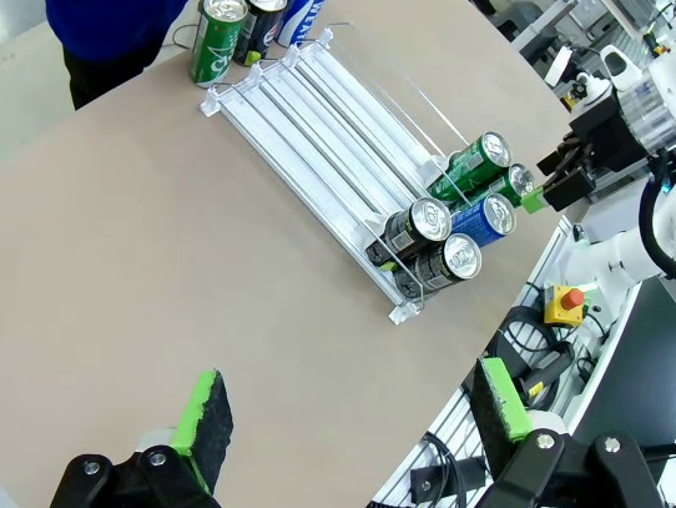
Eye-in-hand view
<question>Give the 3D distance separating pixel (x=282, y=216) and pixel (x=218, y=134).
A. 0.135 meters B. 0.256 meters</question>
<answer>A.</answer>
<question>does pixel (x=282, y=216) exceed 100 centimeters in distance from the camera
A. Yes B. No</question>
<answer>B.</answer>
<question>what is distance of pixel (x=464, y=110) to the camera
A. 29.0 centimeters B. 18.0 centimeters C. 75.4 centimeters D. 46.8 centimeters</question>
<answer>C.</answer>
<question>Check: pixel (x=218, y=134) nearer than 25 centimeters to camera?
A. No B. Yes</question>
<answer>A.</answer>
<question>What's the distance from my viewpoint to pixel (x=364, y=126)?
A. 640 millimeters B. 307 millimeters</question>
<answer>A.</answer>
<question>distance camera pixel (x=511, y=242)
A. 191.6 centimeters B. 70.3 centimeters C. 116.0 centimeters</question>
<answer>B.</answer>
